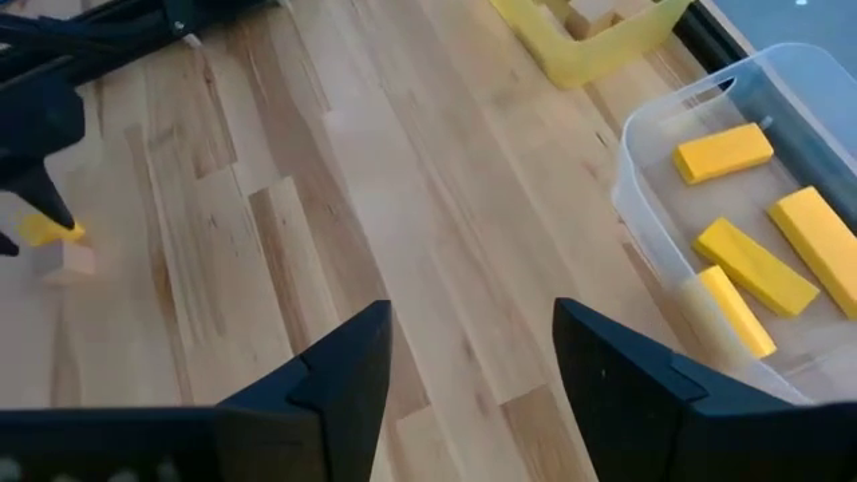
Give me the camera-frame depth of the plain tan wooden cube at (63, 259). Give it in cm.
The camera is 37.1 centimeters from the plain tan wooden cube at (63, 259).

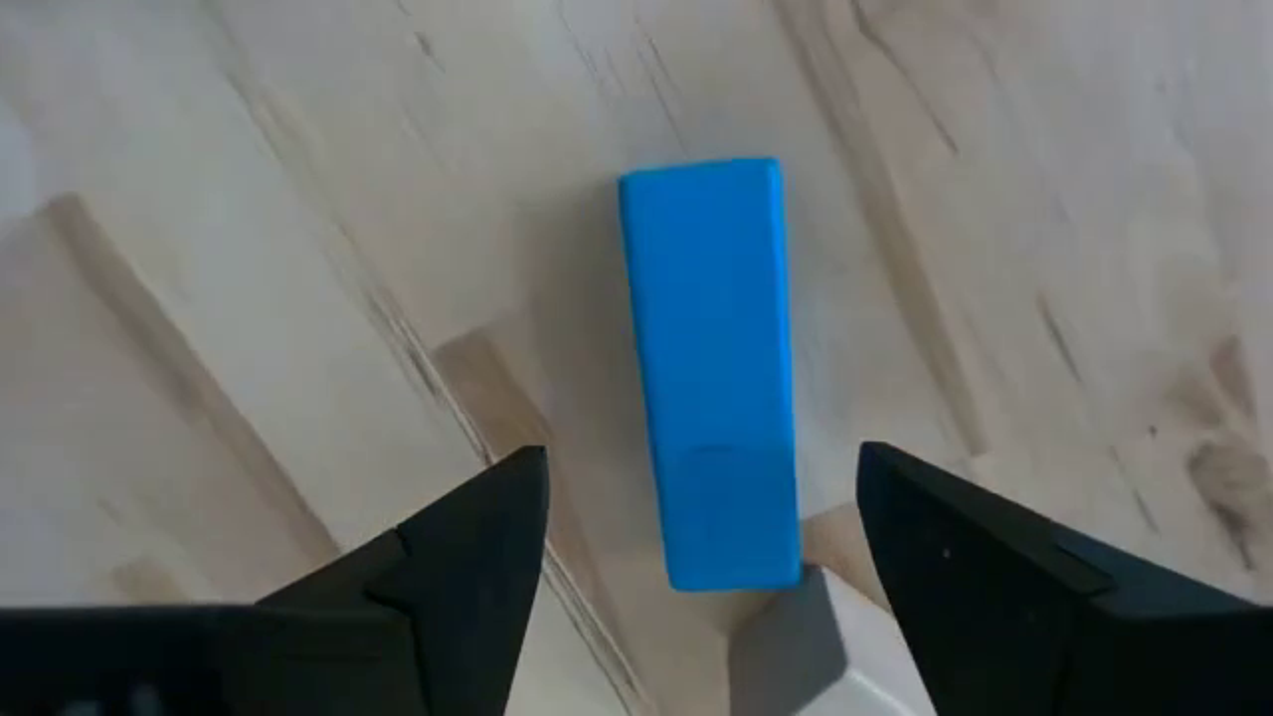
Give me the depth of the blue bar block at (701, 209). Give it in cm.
The camera is 9.3 centimeters from the blue bar block at (701, 209).

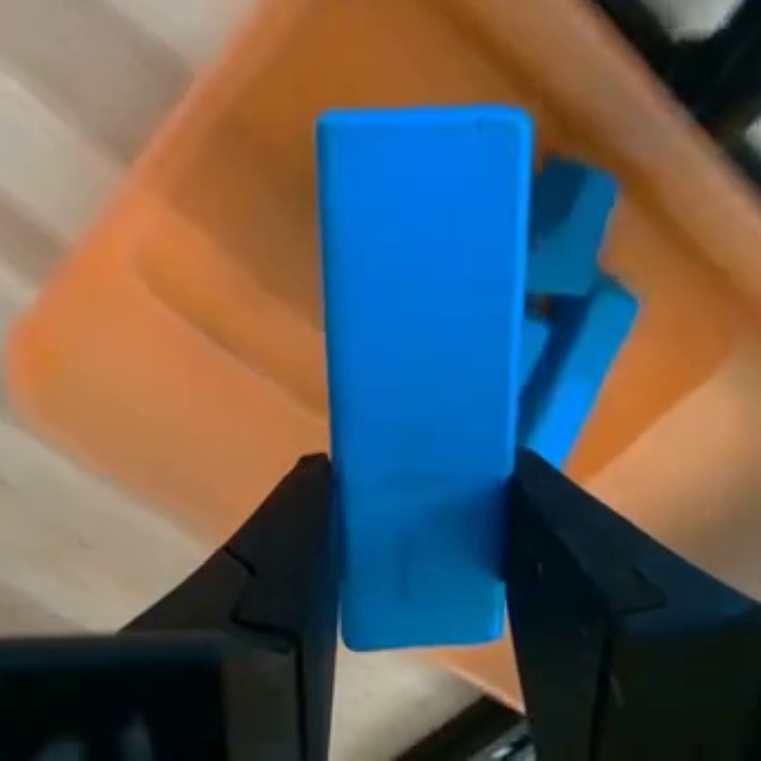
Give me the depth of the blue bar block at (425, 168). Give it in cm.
The camera is 7.9 centimeters from the blue bar block at (425, 168).

